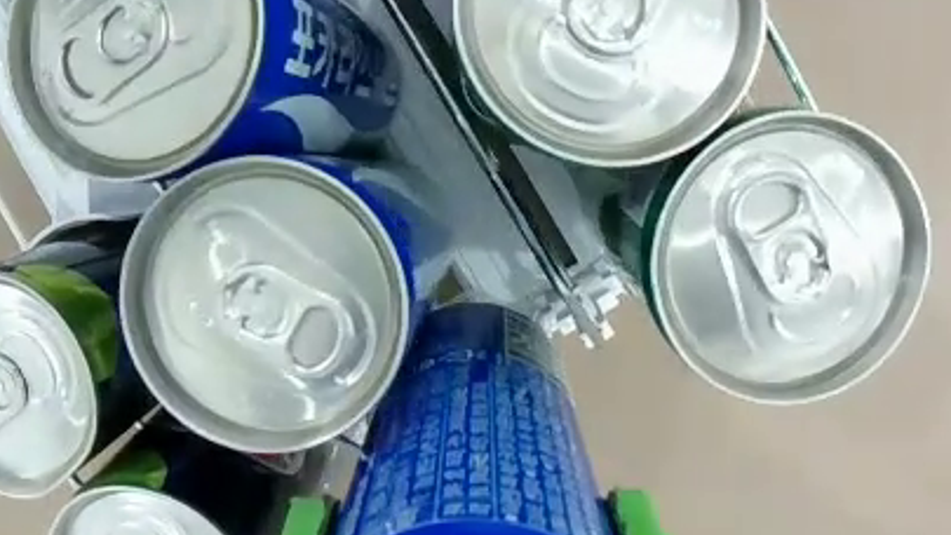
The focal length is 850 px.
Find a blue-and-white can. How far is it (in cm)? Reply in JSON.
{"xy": [280, 278], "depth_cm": 14.1}
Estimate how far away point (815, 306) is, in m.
0.143
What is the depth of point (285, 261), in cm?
14.1
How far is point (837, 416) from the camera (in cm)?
29.5
